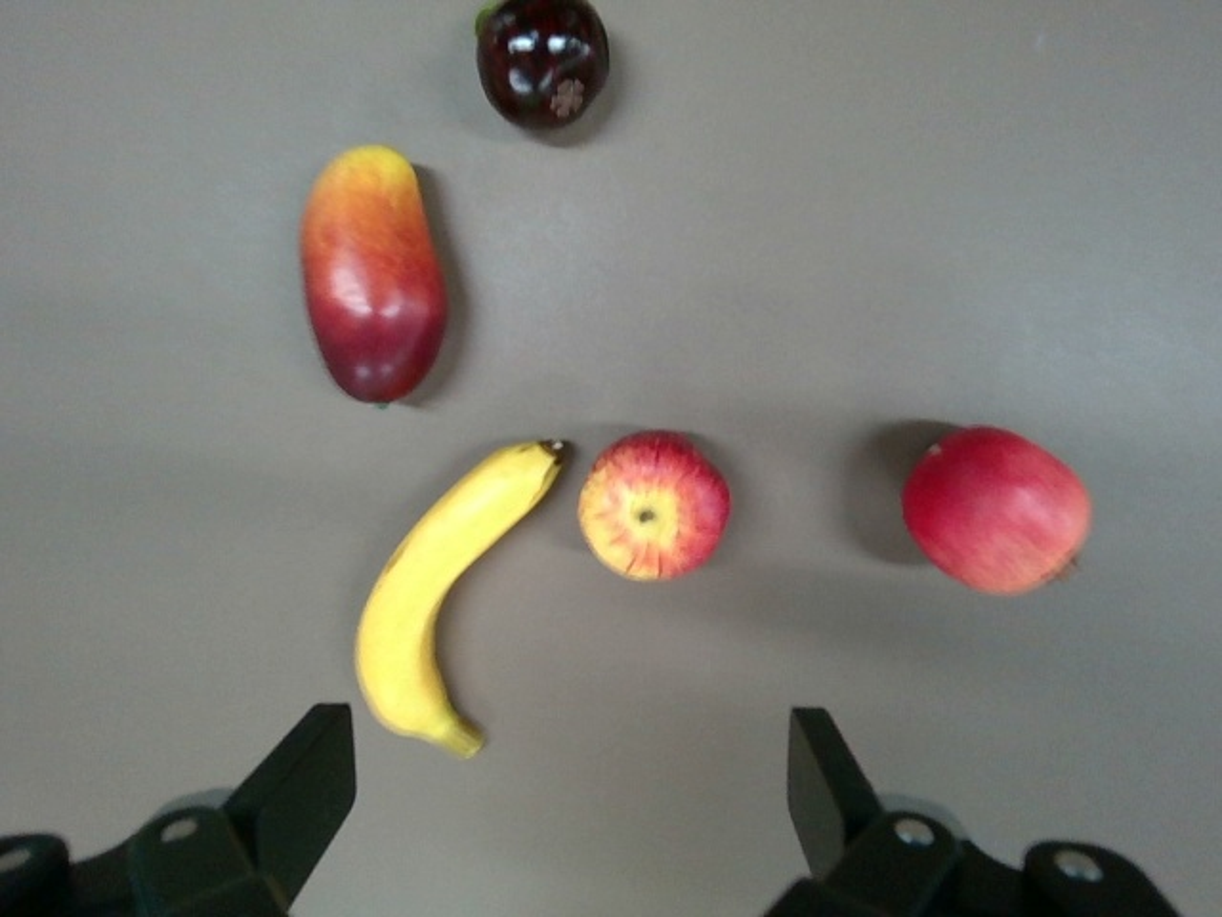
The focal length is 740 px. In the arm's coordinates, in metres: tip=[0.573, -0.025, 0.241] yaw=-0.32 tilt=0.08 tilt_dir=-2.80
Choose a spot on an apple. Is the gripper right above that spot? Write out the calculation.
Apple: at (655, 497)
Where the gripper would land: (619, 548)
Offset right in the image ~ 0.016 m
Offset up in the image ~ 0.023 m
Image right, in the arm's axes = (cos(yaw), sin(yaw)) = (cos(-0.32), sin(-0.32)) = (0.949, -0.315)
Image up, in the arm's axes = (-sin(yaw), cos(yaw)) = (0.315, 0.949)
Move = offset right * image right + offset up * image up = 0.016 * (0.949, -0.315) + 0.023 * (0.315, 0.949) = (0.022, 0.017) m
Goal = tip + move = (0.573, -0.025) + (0.022, 0.017) = (0.595, -0.008) m
Distance to move = sqrt(0.022**2 + 0.017**2) = 0.028 m
Lined up (within 0.02 m)? 0.028 >= 0.02, so no
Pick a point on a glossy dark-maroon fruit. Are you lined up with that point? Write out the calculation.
Glossy dark-maroon fruit: at (545, 58)
Where the gripper would land: (619, 548)
Offset right in the image ~ -0.028 m
Offset up in the image ~ 0.218 m
Image right, in the arm's axes = (cos(yaw), sin(yaw)) = (cos(-0.32), sin(-0.32)) = (0.949, -0.315)
Image up, in the arm's axes = (-sin(yaw), cos(yaw)) = (0.315, 0.949)
Move = offset right * image right + offset up * image up = -0.028 * (0.949, -0.315) + 0.218 * (0.315, 0.949) = (0.042, 0.216) m
Goal = tip + move = (0.573, -0.025) + (0.042, 0.216) = (0.615, 0.191) m
Distance to move = sqrt(0.042**2 + 0.216**2) = 0.220 m
Lined up (within 0.02 m)? 0.220 >= 0.02, so no
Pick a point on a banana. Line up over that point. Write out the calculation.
Banana: at (401, 679)
Where the gripper would land: (619, 548)
Offset right in the image ~ -0.122 m
Offset up in the image ~ -0.080 m
Image right, in the arm's axes = (cos(yaw), sin(yaw)) = (cos(-0.32), sin(-0.32)) = (0.949, -0.315)
Image up, in the arm's axes = (-sin(yaw), cos(yaw)) = (0.315, 0.949)
Move = offset right * image right + offset up * image up = -0.122 * (0.949, -0.315) + (-0.080) * (0.315, 0.949) = (-0.141, -0.037) m
Goal = tip + move = (0.573, -0.025) + (-0.141, -0.037) = (0.432, -0.062) m
Distance to move = sqrt((-0.141)**2 + (-0.037)**2) = 0.146 m
Already lined up (within 0.02 m)? 0.146 >= 0.02, so no
